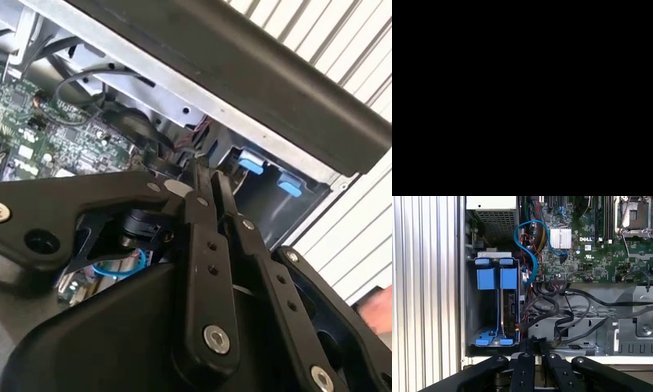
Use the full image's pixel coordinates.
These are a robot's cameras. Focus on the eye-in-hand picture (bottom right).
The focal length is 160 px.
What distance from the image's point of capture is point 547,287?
1.158 feet

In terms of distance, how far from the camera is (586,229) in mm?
343

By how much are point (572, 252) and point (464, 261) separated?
0.235 metres

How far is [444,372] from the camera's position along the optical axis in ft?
1.194

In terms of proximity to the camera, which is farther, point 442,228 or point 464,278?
point 442,228

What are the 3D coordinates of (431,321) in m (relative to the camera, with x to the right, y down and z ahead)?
(-0.204, 0.058, 0.363)

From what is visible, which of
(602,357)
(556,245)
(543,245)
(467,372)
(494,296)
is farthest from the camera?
(494,296)

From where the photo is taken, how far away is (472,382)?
9.2 cm

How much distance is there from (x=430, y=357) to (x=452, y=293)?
15.5 centimetres

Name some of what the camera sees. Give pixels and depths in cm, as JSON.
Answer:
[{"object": "disk", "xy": [508, 277], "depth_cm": 20.9}]

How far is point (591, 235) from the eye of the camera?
0.343 m

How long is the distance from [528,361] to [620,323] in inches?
8.96

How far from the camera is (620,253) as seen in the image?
347mm

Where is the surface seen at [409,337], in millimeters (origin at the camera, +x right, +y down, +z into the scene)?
(-255, 93, 363)

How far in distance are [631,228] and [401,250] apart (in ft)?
1.659

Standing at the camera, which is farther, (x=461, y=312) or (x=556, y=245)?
(x=556, y=245)

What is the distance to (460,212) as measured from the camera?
0.195m

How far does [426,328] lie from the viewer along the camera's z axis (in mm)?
363
